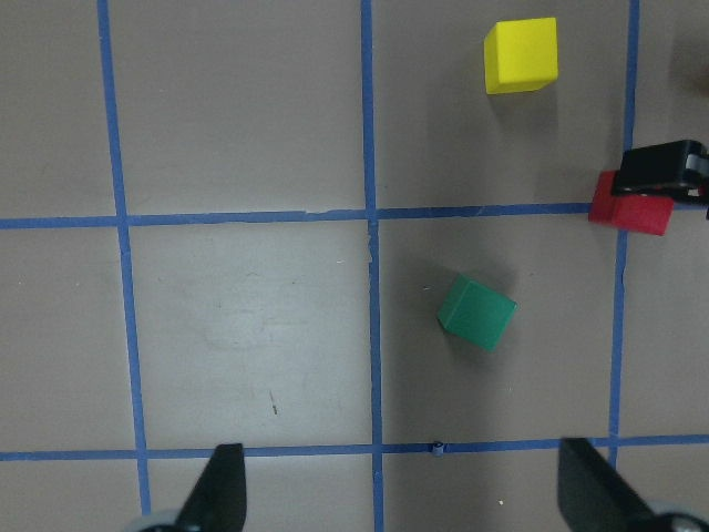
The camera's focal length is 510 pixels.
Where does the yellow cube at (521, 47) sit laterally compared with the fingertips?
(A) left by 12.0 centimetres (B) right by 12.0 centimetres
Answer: B
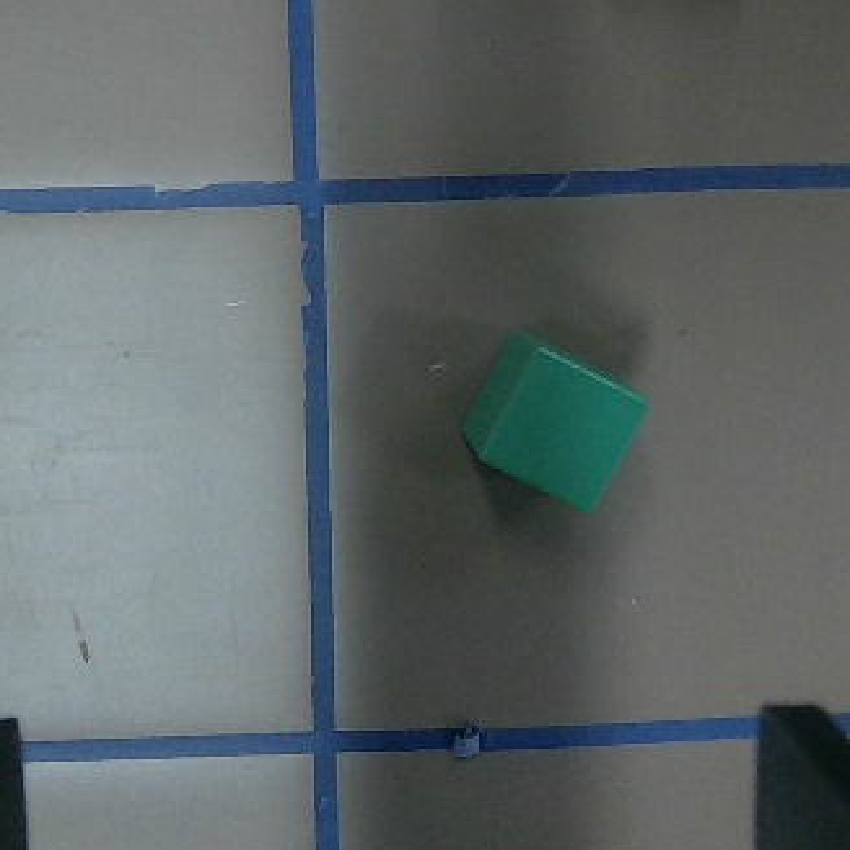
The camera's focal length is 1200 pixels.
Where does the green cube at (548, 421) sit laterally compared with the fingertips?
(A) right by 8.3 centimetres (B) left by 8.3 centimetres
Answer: A
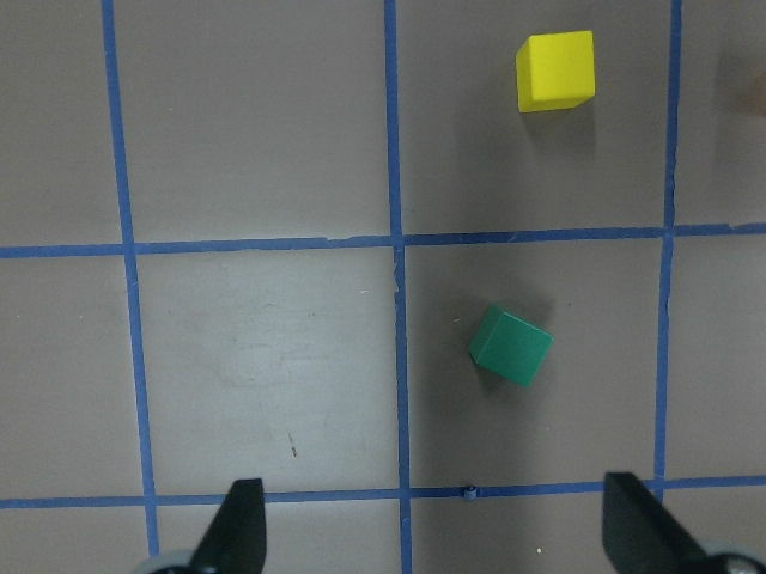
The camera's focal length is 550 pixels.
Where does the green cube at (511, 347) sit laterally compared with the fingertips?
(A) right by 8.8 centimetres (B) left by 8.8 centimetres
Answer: A
